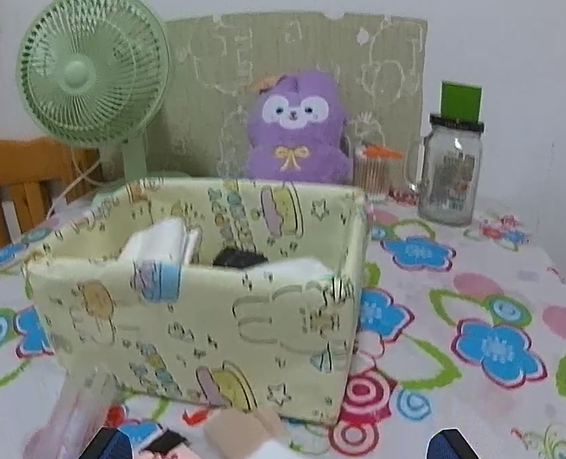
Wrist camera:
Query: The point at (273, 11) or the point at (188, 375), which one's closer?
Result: the point at (188, 375)
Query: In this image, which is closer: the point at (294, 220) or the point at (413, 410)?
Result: the point at (413, 410)
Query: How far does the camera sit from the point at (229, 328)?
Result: 20.4 centimeters
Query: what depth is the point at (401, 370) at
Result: 26.9 centimeters
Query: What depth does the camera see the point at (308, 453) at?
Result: 20.6 centimeters
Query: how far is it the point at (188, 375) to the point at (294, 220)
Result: 15.4 centimeters
